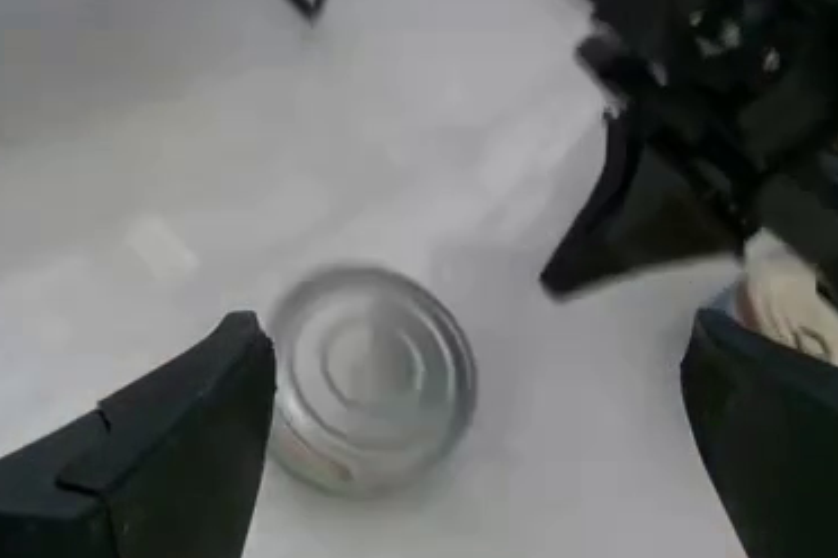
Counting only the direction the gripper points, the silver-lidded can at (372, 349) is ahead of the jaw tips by 19.2 centimetres.
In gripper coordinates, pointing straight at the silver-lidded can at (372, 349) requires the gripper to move down.
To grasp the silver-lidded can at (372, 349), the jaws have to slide left.
